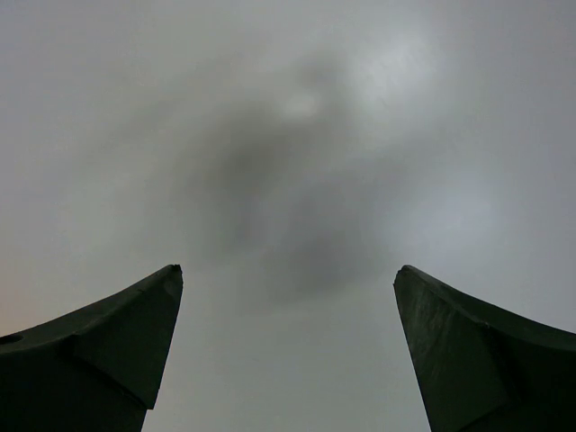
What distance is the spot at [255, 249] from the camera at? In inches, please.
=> 10 inches or so.
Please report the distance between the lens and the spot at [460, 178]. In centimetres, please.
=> It's roughly 23 centimetres from the lens.
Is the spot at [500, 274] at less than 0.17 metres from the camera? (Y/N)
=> N.
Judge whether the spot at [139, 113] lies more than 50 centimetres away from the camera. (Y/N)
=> N.
